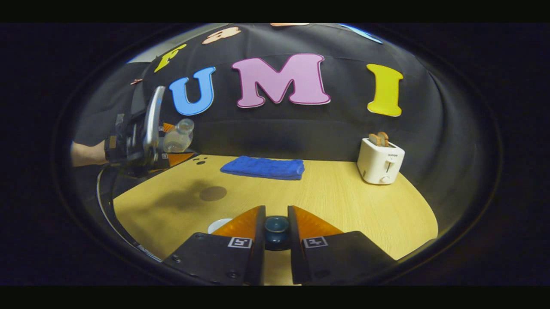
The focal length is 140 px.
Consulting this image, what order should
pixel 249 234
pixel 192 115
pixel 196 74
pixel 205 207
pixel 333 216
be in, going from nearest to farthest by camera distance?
pixel 249 234, pixel 333 216, pixel 205 207, pixel 196 74, pixel 192 115

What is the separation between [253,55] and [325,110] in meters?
0.422

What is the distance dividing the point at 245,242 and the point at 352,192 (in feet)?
1.424

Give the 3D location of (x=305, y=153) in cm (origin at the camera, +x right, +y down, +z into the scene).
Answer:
(13.9, -2.5, 63.6)

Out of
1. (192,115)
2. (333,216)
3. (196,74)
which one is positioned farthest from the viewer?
(192,115)

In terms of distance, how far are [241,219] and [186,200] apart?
16.47 inches

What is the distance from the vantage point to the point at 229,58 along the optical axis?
17.82 inches

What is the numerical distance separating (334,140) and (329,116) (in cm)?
12.1

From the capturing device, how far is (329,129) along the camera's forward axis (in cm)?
54.7

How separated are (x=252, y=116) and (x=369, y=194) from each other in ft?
1.936

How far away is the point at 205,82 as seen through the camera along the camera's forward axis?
52.7 cm

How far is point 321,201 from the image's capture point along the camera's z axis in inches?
14.77

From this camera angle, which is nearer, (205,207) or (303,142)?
(205,207)

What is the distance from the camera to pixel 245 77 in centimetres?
49.2

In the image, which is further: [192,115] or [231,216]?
[192,115]

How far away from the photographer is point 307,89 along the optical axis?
0.472 meters

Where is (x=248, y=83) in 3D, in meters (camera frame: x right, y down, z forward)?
(-0.118, -0.369, 0.505)

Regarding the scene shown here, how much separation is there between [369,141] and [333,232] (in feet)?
1.791

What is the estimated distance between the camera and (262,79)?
1.599 ft

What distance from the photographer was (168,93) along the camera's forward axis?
0.580 m

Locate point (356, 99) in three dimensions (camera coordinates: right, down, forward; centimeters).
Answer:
(32.9, -27.1, 44.1)

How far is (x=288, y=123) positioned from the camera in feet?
1.880

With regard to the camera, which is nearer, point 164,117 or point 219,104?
point 219,104
